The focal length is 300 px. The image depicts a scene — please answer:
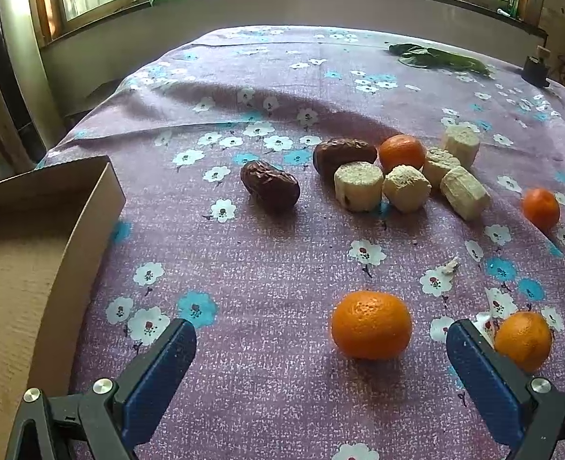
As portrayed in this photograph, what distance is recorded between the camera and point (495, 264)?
0.157 meters

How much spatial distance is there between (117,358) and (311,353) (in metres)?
0.107

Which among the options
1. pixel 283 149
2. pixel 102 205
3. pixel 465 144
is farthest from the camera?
pixel 283 149

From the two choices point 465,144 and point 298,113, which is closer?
point 465,144

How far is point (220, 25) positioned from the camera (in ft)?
3.623

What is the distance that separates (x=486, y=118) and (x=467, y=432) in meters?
0.344

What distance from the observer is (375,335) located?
0.110 m

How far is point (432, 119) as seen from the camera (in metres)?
0.275

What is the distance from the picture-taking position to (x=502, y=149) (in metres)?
0.239

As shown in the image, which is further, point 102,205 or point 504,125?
point 504,125

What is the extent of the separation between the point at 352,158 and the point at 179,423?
193 mm

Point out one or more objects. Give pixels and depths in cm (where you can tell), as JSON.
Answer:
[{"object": "cardboard box", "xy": [8, 256]}, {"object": "purple flowered cloth", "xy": [274, 392], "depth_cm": 12.4}]

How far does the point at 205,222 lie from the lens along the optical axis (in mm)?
197

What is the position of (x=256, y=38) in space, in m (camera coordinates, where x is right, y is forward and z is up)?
(-0.064, 0.515, 0.386)

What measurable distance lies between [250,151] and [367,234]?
0.125 m

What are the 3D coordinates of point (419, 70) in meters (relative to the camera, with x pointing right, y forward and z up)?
(0.207, 0.383, 0.253)

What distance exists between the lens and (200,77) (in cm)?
38.6

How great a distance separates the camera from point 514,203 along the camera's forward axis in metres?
0.188
